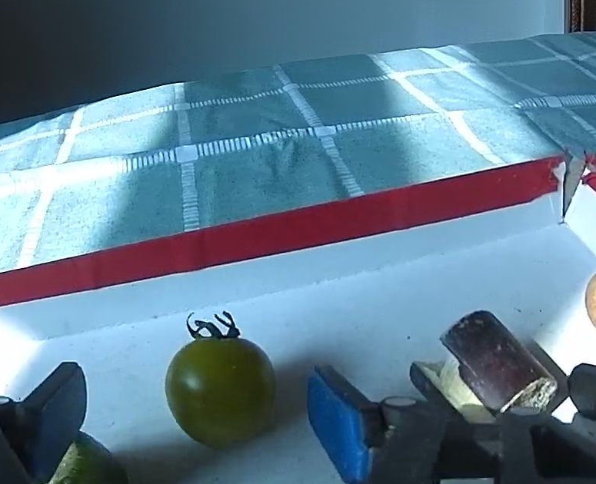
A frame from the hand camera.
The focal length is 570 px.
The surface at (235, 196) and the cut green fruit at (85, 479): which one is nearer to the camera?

the cut green fruit at (85, 479)

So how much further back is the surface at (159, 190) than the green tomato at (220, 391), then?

17.8 cm

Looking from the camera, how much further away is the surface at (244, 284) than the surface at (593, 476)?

15.9 cm

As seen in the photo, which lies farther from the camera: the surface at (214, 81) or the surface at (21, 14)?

the surface at (21, 14)

